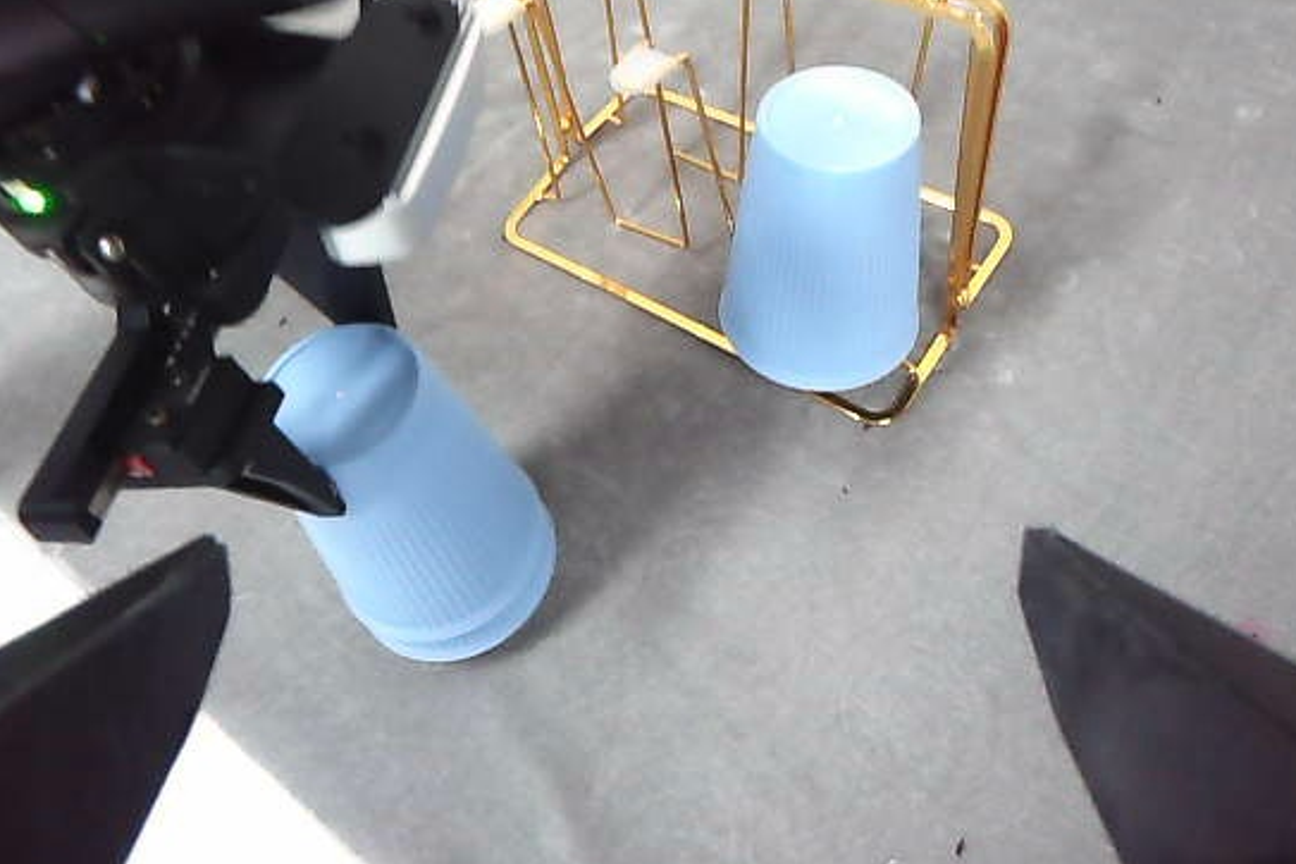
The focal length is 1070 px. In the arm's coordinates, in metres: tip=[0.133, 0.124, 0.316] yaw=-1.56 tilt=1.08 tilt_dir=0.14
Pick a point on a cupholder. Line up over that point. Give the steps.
Cupholder: pixel (986, 99)
Where the gripper would land: below the picture
Error right in the picture ≈ 0.094 m
Error up in the picture ≈ 0.242 m
Picture right, in the arm's axes = (cos(yaw), sin(yaw)) = (cos(-1.56), sin(-1.56)) = (0.011, -1.000)
Picture up, in the arm's axes = (-sin(yaw), cos(yaw)) = (1.000, 0.011)
Move = error right · picture right + error up · picture up = 0.094 · (0.011, -1.000) + 0.242 · (1.000, 0.011) = (0.243, -0.091) m
Goal = tip + move = (0.133, 0.124) + (0.243, -0.091) = (0.376, 0.033) m
Length of the move = √(0.243² + (-0.091)²) = 0.259 m
Lined up already (within 0.02 m)? 0.259 ≥ 0.02, so no
